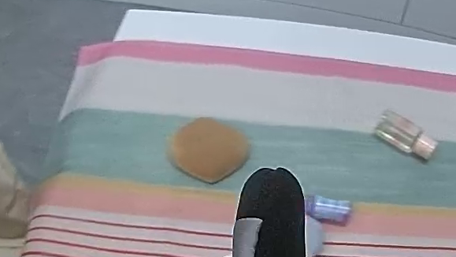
If a sideways scanning beam hits the small pink bottle at (404, 135) after the tan sponge, is it travelling toward the right or left?
[1] left
[2] right
[2]
To grab the small pink bottle at (404, 135), should the gripper move toward the right or left side of the image?
[1] left
[2] right
[2]
